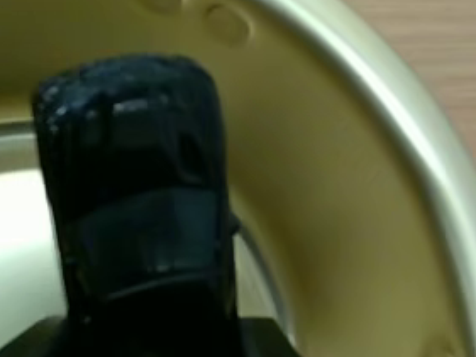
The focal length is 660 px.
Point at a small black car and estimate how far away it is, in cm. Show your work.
Position in the image: (139, 227)
Edges: (61, 266), (233, 238)
Size in the image = √((233 - 61)² + (266 - 238)²) = 174 px
Real size ≈ 2.6 cm
Distance from the camera = focal length × real size / size in the image = 660 × 2.6 / 174 = 9.9 cm
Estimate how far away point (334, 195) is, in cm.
14.4
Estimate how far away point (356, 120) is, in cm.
13.0
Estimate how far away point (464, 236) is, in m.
0.12
